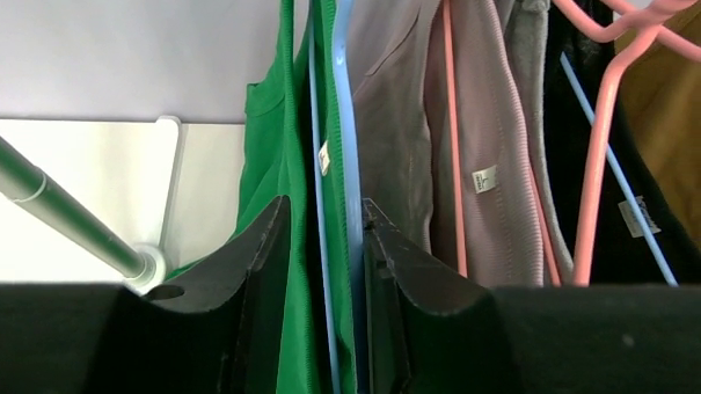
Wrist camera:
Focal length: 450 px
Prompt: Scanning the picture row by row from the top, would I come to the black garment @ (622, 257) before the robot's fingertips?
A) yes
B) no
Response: B

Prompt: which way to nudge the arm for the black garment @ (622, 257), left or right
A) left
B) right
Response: B

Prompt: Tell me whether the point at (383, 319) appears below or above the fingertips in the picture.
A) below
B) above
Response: A

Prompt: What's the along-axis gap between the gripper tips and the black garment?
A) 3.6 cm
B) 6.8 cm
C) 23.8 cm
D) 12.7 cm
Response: A

